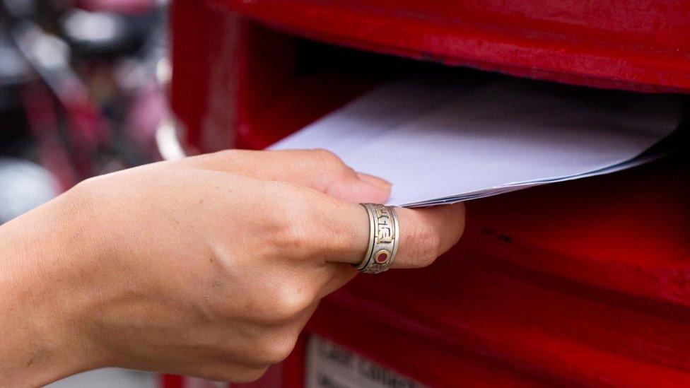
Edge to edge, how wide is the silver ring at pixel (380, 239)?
0.8 cm

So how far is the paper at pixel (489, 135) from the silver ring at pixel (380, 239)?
7.0 cm

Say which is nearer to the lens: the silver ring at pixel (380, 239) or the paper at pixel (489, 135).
the silver ring

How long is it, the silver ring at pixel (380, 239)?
1.9 cm

